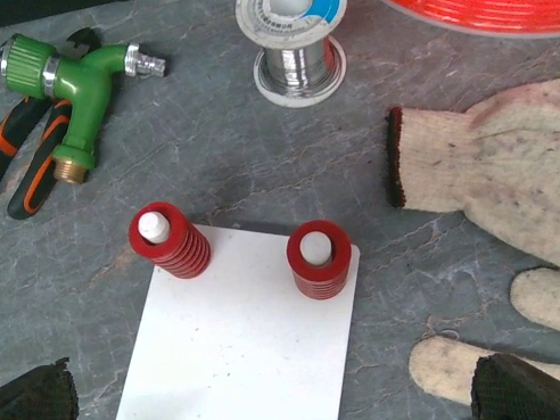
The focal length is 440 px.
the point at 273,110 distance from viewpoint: 30.8 cm
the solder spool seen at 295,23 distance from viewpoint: 25.6 cm
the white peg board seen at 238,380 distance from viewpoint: 23.7 cm
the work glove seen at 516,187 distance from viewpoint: 26.3 cm
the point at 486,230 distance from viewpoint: 25.7 cm
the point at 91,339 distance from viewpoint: 26.7 cm
